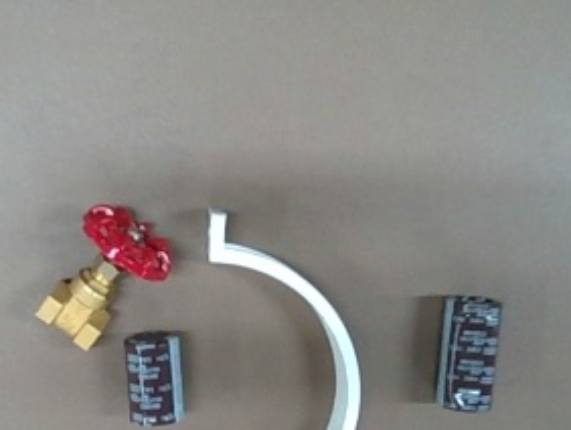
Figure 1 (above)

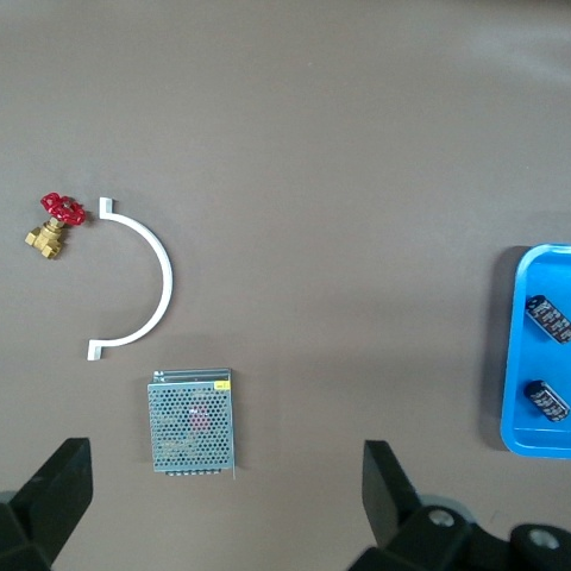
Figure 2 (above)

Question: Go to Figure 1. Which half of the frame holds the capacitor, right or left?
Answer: left

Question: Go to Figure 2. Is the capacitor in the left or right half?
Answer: right

